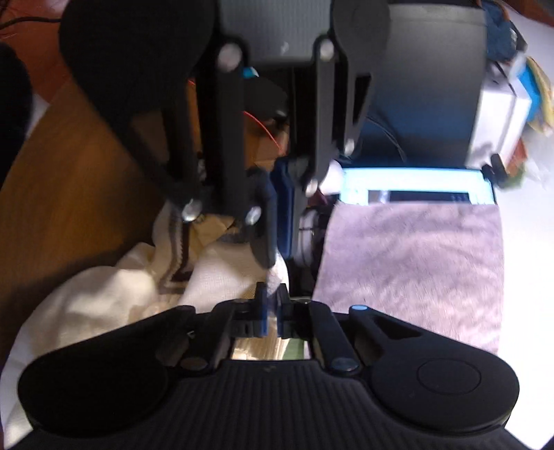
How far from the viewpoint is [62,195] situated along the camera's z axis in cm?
15.2

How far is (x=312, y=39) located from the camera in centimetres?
7.7

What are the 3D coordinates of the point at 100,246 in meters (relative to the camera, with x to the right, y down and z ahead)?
(-0.146, 0.015, 0.186)

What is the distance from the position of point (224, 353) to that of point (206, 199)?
5.7 cm

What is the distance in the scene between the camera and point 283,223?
0.135 metres

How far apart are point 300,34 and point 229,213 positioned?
0.076m

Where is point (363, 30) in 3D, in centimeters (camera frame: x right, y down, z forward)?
(4.2, -8.9, 8.5)

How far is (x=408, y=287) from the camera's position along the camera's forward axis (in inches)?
14.59

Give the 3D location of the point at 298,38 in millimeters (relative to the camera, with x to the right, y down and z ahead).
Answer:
(10, -69, 74)

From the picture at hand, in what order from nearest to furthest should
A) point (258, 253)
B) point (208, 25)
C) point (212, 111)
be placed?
1. point (208, 25)
2. point (212, 111)
3. point (258, 253)

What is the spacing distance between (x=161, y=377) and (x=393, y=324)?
0.070 meters

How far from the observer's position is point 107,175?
190 mm

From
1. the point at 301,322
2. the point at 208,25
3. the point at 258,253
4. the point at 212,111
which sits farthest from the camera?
the point at 258,253

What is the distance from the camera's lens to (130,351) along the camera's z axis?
0.056m

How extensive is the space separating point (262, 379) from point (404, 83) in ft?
1.471

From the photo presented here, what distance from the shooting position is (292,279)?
21.25 inches

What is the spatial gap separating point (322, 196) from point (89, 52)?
0.438 m

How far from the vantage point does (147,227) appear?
0.233 m

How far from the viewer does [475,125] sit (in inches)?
13.70

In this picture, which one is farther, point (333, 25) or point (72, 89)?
point (72, 89)

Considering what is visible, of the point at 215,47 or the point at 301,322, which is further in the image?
the point at 301,322

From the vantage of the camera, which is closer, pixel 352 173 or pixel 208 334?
pixel 208 334

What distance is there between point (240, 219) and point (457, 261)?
420 mm
